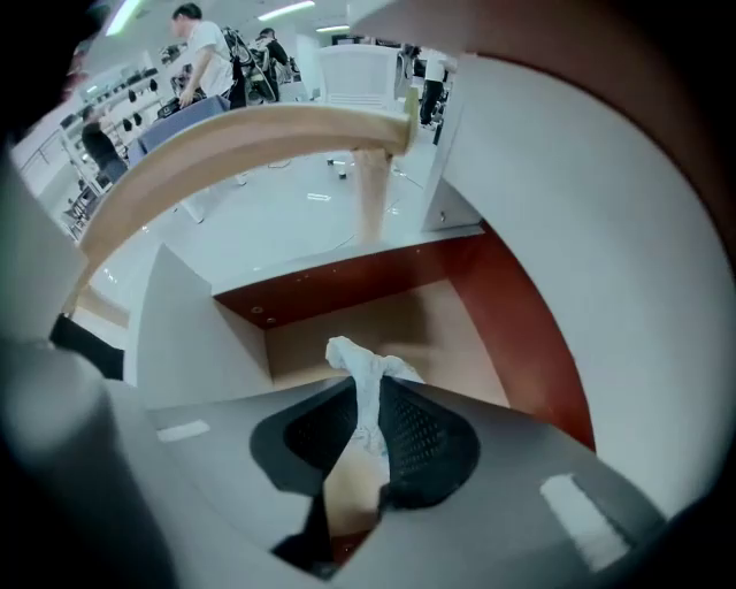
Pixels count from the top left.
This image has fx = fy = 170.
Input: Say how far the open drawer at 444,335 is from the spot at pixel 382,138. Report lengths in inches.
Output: approx 8.6 inches
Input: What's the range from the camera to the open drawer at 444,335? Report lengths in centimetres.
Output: Roughly 21.3 centimetres from the viewpoint.
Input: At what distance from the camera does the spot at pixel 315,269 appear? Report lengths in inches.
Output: The camera is 5.7 inches from the spot at pixel 315,269.
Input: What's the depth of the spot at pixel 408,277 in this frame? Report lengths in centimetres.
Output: Close to 20.8 centimetres.
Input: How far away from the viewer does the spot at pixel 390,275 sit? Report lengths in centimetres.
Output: The camera is 19.2 centimetres from the spot at pixel 390,275.
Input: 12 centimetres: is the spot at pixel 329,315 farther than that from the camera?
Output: Yes
